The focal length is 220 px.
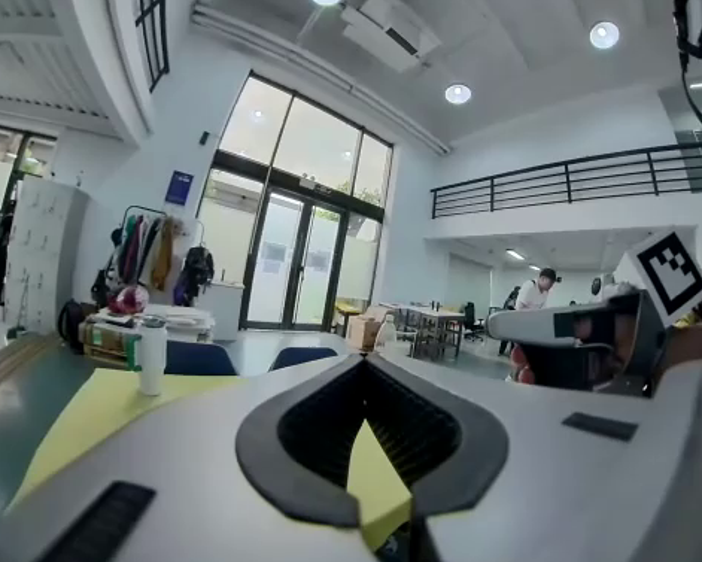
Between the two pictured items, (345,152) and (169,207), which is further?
(345,152)

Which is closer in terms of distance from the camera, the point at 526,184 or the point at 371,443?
the point at 371,443

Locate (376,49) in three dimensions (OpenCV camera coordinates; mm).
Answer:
(420, -4046, 2703)

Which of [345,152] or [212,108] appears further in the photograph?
[345,152]

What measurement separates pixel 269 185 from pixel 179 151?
4.989ft

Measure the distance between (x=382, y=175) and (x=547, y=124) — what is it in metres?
3.86

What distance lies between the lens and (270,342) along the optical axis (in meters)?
3.32

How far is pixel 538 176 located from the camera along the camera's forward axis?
3.20 metres

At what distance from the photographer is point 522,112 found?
10.862 ft

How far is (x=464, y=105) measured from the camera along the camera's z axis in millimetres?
3897

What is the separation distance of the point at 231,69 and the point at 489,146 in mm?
5550

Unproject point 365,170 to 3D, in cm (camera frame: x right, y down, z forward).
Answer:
(32.5, -245.1, 459.5)

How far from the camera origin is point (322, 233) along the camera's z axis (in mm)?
4187

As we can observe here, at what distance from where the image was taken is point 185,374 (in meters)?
0.75

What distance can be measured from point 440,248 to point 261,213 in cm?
441.0

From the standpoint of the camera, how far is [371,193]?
15.561 feet

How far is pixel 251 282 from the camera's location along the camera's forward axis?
11.695ft

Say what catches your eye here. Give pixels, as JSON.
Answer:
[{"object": "table", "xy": [105, 409]}]
